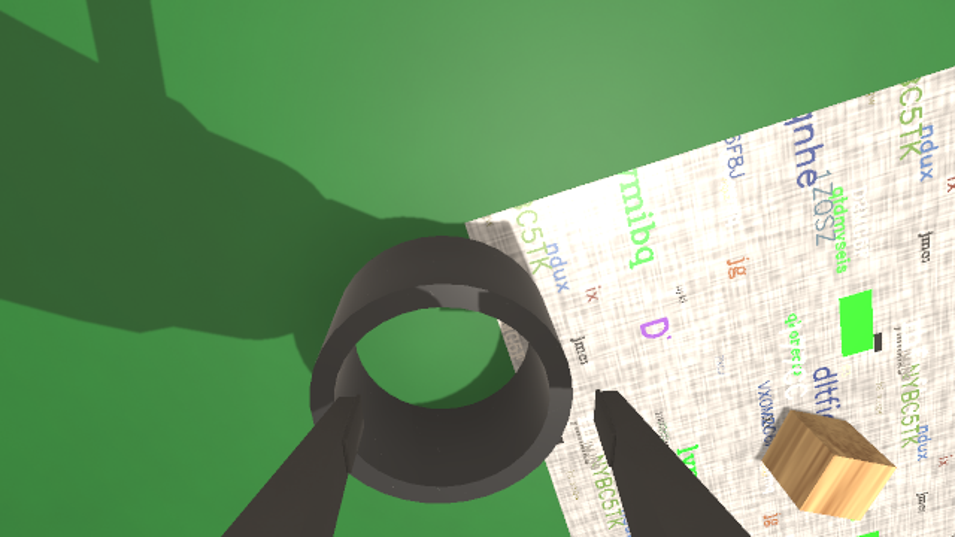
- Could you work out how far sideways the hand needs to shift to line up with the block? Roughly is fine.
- right 0.15 meters
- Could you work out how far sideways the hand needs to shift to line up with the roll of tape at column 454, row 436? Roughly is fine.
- left 0.01 meters
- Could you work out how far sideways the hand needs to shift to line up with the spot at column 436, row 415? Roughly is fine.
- left 0.02 meters
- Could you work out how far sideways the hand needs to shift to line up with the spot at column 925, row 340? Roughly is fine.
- right 0.21 meters
